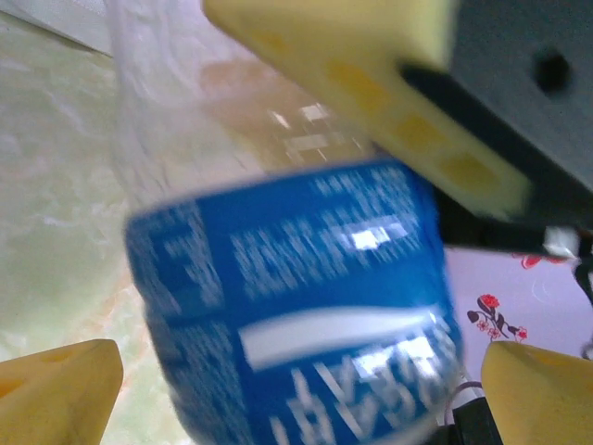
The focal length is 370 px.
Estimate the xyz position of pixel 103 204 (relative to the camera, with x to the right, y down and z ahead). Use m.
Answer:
(-0.147, -0.014, 0.276)

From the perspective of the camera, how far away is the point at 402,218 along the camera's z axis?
0.211 feet

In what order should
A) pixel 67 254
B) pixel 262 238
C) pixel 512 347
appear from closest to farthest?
1. pixel 262 238
2. pixel 512 347
3. pixel 67 254

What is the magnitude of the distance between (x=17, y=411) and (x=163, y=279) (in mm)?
32

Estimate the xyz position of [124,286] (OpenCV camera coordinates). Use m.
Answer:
(-0.123, 0.046, 0.259)

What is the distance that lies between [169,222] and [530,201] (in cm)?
5.9

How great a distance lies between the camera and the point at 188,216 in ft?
0.20

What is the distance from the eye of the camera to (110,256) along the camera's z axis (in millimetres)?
262

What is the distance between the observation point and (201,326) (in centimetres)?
6.2

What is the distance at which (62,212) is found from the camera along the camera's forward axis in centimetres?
24.9

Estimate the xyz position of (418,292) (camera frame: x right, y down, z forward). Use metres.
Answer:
(0.021, 0.012, 0.063)

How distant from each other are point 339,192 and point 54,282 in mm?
233

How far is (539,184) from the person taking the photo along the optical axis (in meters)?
0.05

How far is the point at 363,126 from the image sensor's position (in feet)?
0.21

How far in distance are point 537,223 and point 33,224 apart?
270 mm

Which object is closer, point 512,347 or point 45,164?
point 512,347

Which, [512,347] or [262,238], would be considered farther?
[512,347]

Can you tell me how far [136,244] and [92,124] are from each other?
0.28m

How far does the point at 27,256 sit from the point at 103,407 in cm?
17.7

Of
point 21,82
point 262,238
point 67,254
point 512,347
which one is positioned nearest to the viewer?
point 262,238

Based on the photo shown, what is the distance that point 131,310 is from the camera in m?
0.26

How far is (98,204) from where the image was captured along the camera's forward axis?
272 millimetres

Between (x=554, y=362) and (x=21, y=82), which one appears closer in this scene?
(x=554, y=362)
